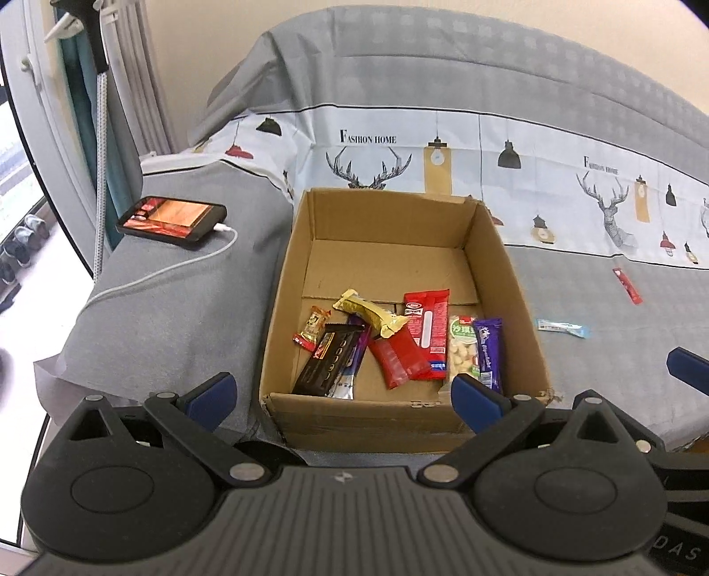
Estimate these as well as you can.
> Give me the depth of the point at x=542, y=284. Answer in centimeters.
52.5 centimeters or so.
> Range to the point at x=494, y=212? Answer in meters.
About 0.638 meters from the camera.
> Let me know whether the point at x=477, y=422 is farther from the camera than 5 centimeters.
Yes
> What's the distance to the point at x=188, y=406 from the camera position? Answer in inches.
3.8 inches or so.
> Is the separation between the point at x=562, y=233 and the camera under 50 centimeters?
No
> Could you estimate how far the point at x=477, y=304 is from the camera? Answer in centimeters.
It's about 46.7 centimeters away.
